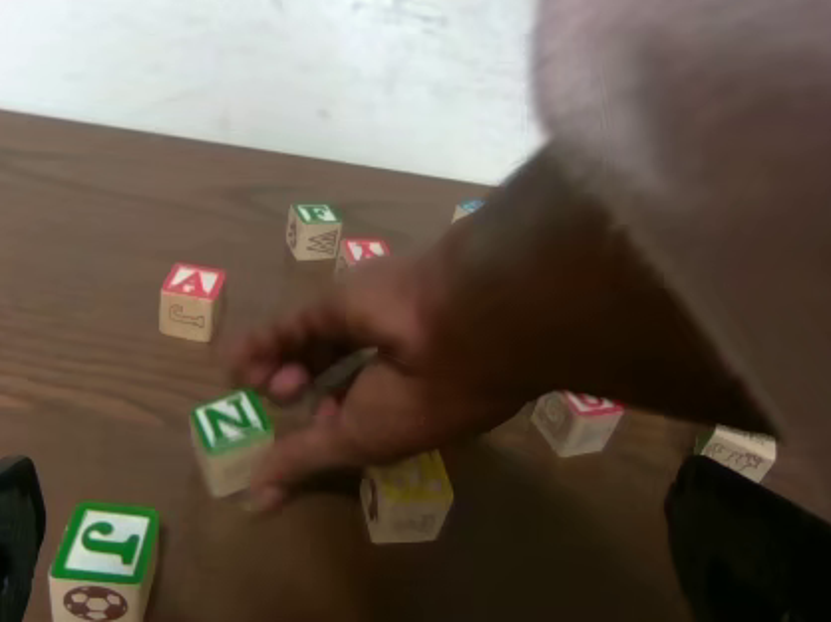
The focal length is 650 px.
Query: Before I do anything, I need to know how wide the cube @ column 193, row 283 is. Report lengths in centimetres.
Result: 3.1 centimetres
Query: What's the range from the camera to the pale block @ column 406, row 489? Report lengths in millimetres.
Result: 266 millimetres
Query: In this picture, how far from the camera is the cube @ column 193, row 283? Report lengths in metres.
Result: 0.358 metres
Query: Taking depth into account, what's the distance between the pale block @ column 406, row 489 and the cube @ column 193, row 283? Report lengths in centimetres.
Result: 16.6 centimetres
